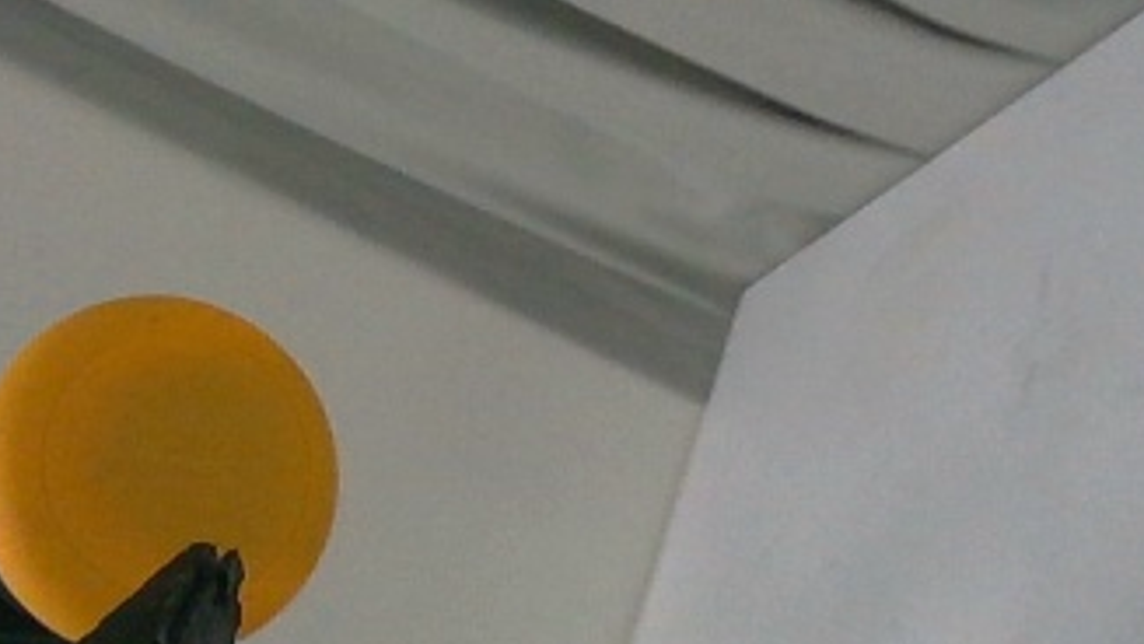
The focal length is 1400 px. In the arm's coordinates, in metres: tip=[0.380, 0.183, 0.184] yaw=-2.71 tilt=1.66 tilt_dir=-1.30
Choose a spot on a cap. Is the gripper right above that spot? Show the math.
Cap: pixel (152, 467)
Going straight down, the gripper lands: below the picture
Offset right in the picture ≈ -0.042 m
Offset up in the picture ≈ 0.042 m
Picture right, in the arm's axes = (cos(yaw), sin(yaw)) = (cos(-2.71), sin(-2.71)) = (-0.908, -0.418)
Picture up, in the arm's axes = (-sin(yaw), cos(yaw)) = (0.418, -0.908)
Move = offset right * picture right + offset up * picture up = -0.042 * (-0.908, -0.418) + 0.042 * (0.418, -0.908) = (0.056, -0.021) m
New position = tip + move = (0.380, 0.183) + (0.056, -0.021) = (0.436, 0.162) m
Length of the move = sqrt(0.056^2 + (-0.021)^2) = 0.060 m
Lined up (within 0.02 m)? 0.060 >= 0.02, so no
